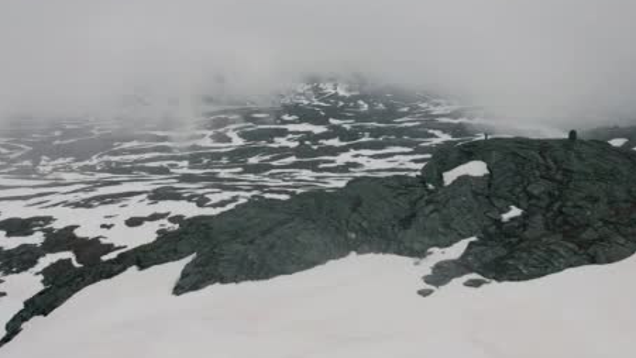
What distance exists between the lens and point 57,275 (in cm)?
7481

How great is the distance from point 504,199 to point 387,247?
9.49 metres

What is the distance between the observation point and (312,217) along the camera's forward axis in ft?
113

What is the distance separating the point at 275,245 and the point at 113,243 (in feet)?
200

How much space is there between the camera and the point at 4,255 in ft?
278

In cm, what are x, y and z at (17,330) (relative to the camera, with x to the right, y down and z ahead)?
(-1834, 931, 3040)

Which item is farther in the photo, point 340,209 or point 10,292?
point 10,292

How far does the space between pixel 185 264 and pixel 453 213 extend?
18.5 metres

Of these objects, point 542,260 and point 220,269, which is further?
point 220,269

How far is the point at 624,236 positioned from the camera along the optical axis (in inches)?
1041

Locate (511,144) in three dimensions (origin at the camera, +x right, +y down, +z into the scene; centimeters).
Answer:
(1641, -294, 3816)

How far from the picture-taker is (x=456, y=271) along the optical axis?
25785 mm

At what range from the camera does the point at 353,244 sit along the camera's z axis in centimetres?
3136

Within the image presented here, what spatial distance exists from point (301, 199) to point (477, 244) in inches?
588

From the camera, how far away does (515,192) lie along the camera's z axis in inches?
1289

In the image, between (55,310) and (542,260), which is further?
(55,310)

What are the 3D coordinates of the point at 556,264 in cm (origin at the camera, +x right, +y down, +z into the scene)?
(1325, 475, 2477)

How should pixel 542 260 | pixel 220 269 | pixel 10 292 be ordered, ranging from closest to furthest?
pixel 542 260, pixel 220 269, pixel 10 292

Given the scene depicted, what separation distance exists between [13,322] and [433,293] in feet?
99.8

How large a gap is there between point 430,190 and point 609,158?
14.2 metres

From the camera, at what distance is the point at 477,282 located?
24.3 m

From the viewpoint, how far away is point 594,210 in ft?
96.1

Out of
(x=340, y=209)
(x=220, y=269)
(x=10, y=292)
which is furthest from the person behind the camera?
(x=10, y=292)
